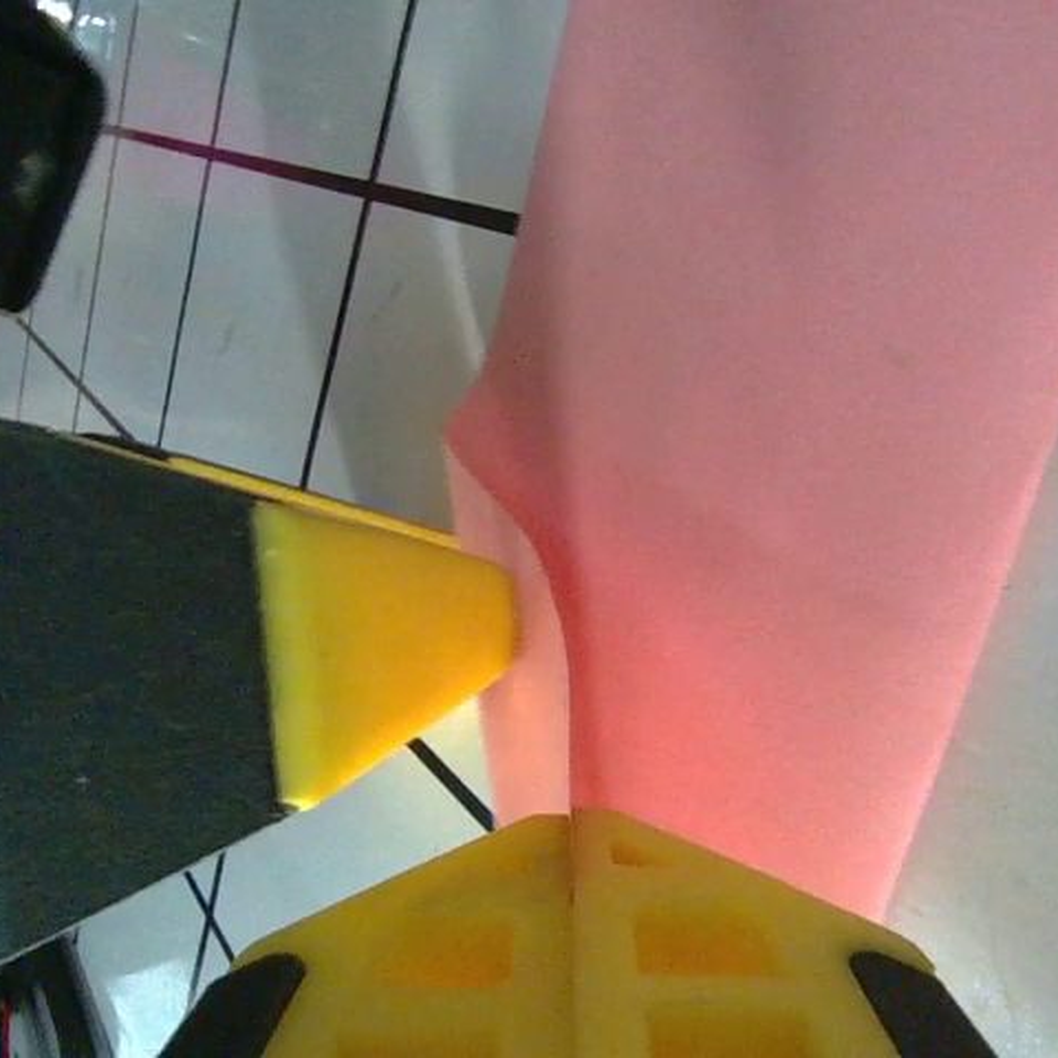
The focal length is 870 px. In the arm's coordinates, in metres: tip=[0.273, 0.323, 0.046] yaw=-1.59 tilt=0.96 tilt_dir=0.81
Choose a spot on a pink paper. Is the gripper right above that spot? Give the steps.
Pink paper: at (821, 241)
Going straight down, the gripper lands at: (752, 815)
Offset right in the picture ≈ 0.018 m
Offset up in the picture ≈ 0.073 m
Picture right, in the arm's axes = (cos(yaw), sin(yaw)) = (cos(-1.59), sin(-1.59)) = (-0.019, -1.000)
Picture up, in the arm's axes = (-sin(yaw), cos(yaw)) = (1.000, -0.019)
Move = offset right × picture right + offset up × picture up = 0.018 × (-0.019, -1.000) + 0.073 × (1.000, -0.019) = (0.073, -0.019) m
New position = tip + move = (0.273, 0.323) + (0.073, -0.019) = (0.346, 0.304) m
Distance to move = √(0.073² + (-0.019)²) = 0.075 m
Lined up (within 0.02 m)? 0.075 ≥ 0.02, so no
